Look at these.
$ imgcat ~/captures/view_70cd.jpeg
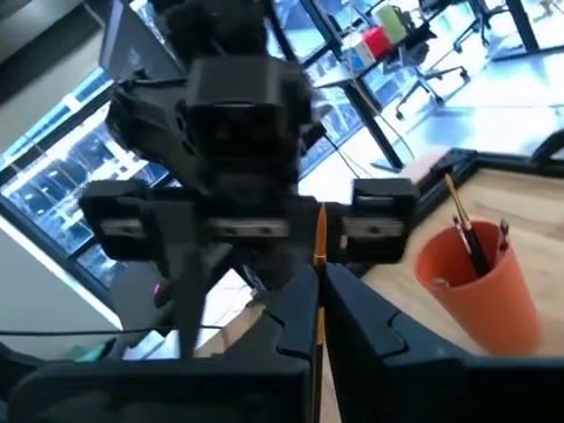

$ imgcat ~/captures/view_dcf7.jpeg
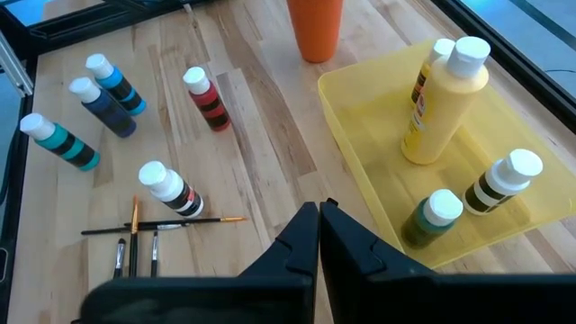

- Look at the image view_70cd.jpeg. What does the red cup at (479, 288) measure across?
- The estimated width of the red cup at (479, 288) is 72 millimetres.
